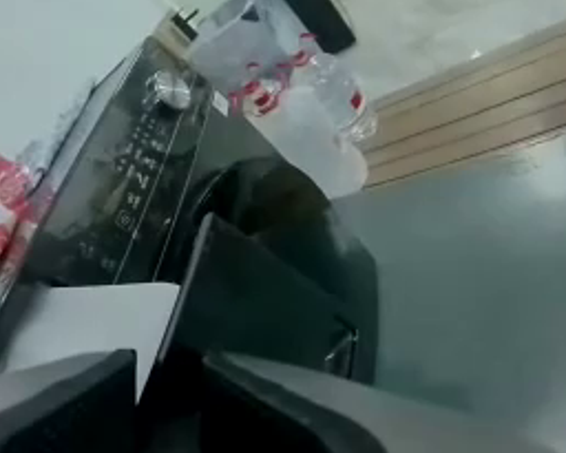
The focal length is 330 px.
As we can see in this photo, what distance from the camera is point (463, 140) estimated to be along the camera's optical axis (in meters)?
1.180

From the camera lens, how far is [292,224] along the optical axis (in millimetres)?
577

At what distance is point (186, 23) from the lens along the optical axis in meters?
1.648

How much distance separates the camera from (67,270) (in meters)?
0.268

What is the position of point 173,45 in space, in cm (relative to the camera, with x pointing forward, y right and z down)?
(161.7, -55.7, -100.9)

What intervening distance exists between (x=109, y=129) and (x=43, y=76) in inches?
41.53

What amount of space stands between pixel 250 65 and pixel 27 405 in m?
1.669

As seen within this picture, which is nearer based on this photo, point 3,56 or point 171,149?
point 171,149

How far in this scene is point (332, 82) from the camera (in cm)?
132.2

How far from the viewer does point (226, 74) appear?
62.71 inches

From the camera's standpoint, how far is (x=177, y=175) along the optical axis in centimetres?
40.3

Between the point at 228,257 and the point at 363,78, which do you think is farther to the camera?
the point at 363,78

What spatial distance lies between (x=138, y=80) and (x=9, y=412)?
42.5 cm

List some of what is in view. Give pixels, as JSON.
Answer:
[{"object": "panel", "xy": [250, 295]}, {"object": "white drawer", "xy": [74, 325]}]

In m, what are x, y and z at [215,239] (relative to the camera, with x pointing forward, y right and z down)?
(0.124, -0.025, 0.005)

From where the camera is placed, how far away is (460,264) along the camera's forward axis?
903 millimetres

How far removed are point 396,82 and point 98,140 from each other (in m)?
1.763

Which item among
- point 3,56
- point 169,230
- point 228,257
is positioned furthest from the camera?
point 3,56
